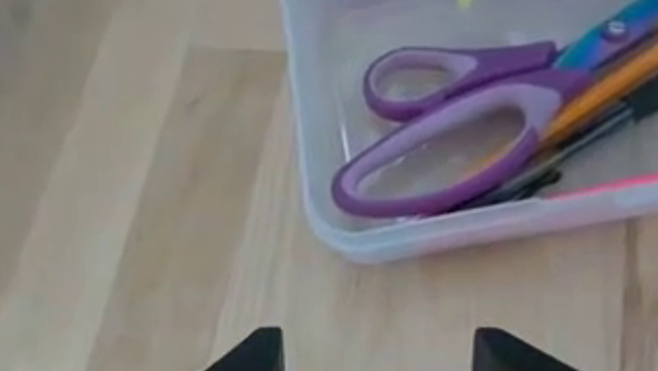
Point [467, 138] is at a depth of 25.6 centimetres.
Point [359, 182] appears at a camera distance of 24.3 centimetres.
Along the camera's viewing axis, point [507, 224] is 21.5 centimetres out.
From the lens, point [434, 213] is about 23.4 centimetres away.
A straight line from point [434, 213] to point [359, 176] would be 3.0 centimetres long.
